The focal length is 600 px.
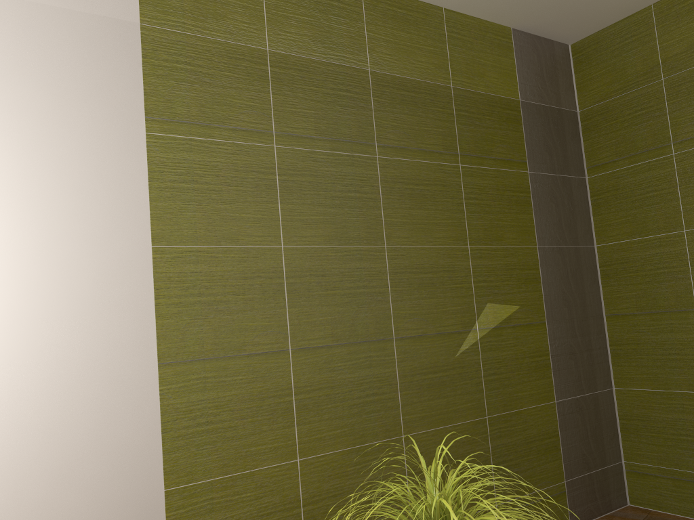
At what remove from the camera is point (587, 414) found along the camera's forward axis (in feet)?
10.9

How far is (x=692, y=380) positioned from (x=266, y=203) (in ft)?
7.87

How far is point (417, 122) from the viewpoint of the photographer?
115 inches

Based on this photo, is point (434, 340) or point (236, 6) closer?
point (236, 6)

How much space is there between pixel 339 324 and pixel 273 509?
76 centimetres

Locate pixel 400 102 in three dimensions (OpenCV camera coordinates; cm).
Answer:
(25, -75, 287)

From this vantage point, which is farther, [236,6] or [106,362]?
[236,6]

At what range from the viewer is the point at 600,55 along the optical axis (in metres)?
3.54

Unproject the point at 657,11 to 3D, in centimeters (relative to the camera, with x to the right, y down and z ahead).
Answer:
(168, -134, 325)

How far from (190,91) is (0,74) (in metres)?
0.63

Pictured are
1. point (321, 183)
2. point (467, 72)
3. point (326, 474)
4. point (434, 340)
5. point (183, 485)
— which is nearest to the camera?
point (183, 485)

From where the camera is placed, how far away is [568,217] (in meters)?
3.47

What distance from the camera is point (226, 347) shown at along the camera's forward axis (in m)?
2.23

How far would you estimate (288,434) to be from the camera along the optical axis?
232 centimetres

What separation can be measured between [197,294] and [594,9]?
8.70 ft

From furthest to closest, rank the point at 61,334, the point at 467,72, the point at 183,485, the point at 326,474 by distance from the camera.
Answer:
the point at 467,72 > the point at 326,474 > the point at 183,485 > the point at 61,334

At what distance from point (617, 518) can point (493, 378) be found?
1.12 m

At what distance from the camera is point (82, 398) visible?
1.94 meters

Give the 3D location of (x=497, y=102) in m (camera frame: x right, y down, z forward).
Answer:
(0.81, -0.85, 3.26)

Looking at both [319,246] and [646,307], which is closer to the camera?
[319,246]

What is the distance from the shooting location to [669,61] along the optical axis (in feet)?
10.5

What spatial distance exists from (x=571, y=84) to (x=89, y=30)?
2.77 metres

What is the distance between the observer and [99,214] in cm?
204
